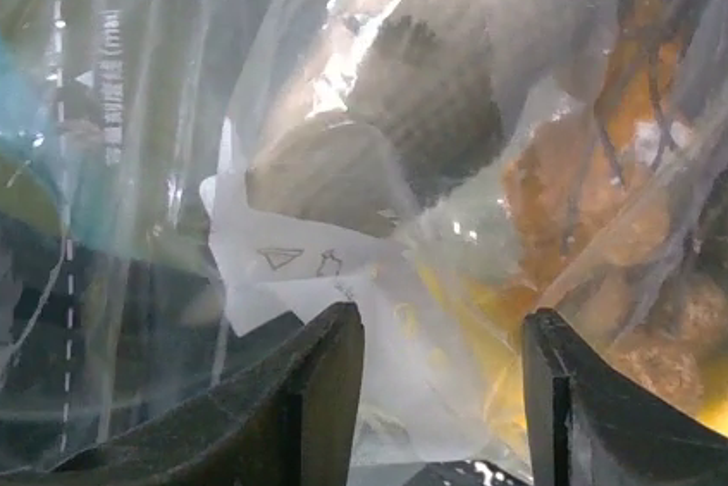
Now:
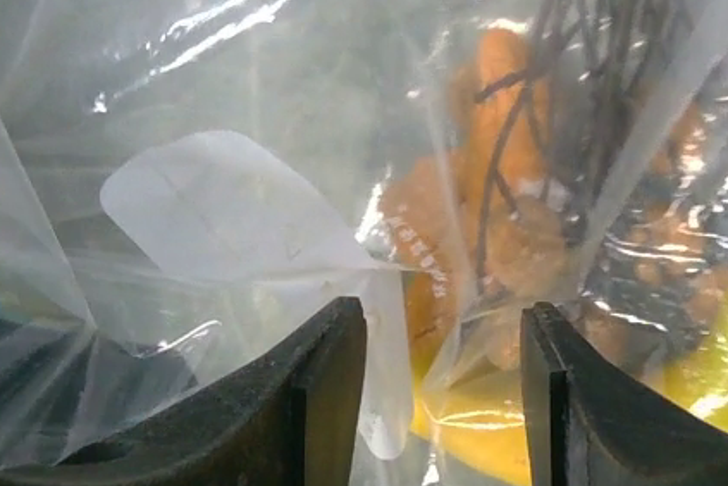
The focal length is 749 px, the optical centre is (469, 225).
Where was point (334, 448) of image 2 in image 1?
on the gripper
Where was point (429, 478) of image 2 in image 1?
hidden
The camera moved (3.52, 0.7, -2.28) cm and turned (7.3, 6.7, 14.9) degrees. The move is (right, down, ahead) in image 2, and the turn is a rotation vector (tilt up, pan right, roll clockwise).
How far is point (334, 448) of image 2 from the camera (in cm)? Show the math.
Same point in image 1: it moves with the camera, so can't triangulate
Depth by eye ~ 11.8 cm
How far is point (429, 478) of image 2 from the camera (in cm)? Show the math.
Same point in image 1: hidden, so can't triangulate
Depth by eye ~ 29.8 cm
